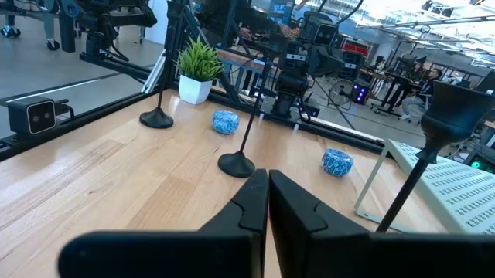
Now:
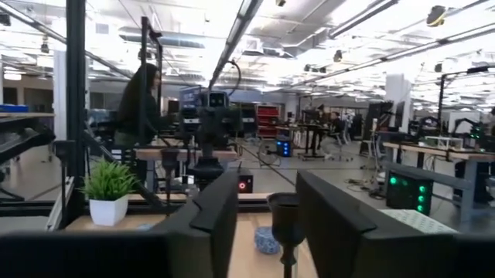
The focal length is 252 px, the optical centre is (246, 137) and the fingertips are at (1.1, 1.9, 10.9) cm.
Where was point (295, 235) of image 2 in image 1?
[454, 129]
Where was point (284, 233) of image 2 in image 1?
[442, 121]
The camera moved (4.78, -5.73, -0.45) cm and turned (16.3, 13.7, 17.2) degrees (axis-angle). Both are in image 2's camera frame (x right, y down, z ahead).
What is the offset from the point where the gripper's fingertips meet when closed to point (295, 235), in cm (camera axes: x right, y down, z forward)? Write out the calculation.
Same point in image 1: (454, 129)
Lens distortion: small
With the camera's turn undone = (454, 129) rotated by (-16.3, -13.7, -17.2) degrees = (369, 152)
Disparity in y = 152 - 235 = -83 px
Pixels from centre = 152 - 137 = 15 px
Depth = (focal length × move down - pixels from centre × move ahead) / disparity = (252 × (-5.73) - 15 × (-0.45)) / (-83) = (-1443.96 - (-6.75)) / (-83) = -1437.21 / (-83) = 17.3 cm
Right of the camera = (x - centre x) × depth / focal length = (295 - 246) × 17.3 / 252 = 3.4 cm
Down from the camera = (y - centre y) × depth / focal length = (235 - 137) × 17.3 / 252 = 6.7 cm
Offset = (right, down, depth) - fingertips = (3.4, 6.7, 17.3) - (1.1, 1.9, 10.9) = (2.3, 4.8, 6.4) cm
Would closing now pinch that exact spot? no
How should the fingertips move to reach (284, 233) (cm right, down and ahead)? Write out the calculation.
Same point in image 1: (442, 121)
Lens distortion: small
With the camera's turn undone = (442, 121) rotated by (-16.3, -13.7, -17.2) degrees = (358, 148)
Disparity in y = 148 - 233 = -85 px
Pixels from centre = 148 - 137 = 11 px
Depth = (focal length × move down - pixels from centre × move ahead) / disparity = (252 × (-5.73) - 11 × (-0.45)) / (-85) = (-1443.96 - (-4.95)) / (-85) = -1439.01 / (-85) = 16.9 cm
Right of the camera = (x - centre x) × depth / focal length = (284 - 246) × 16.9 / 252 = 2.5 cm
Down from the camera = (y - centre y) × depth / focal length = (233 - 137) × 16.9 / 252 = 6.4 cm
Offset = (right, down, depth) - fingertips = (2.5, 6.4, 16.9) - (1.1, 1.9, 10.9) = (1.4, 4.5, 6.0) cm
Would closing now pinch that exact spot? no
